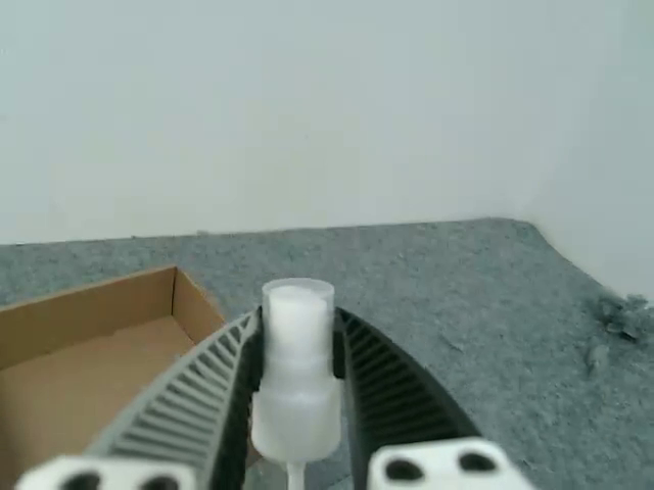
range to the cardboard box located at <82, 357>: 370 millimetres
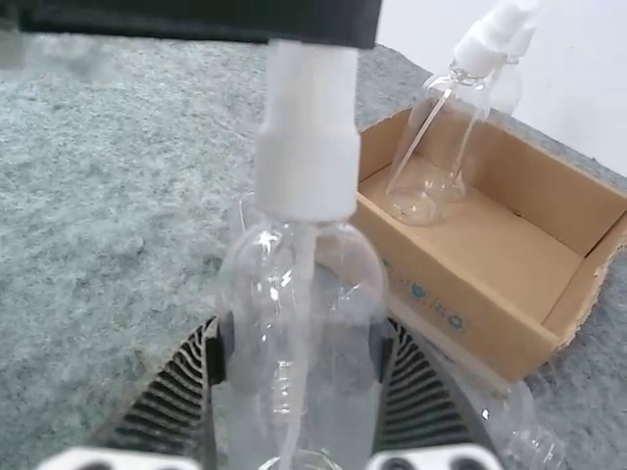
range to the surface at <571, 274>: 301 millimetres
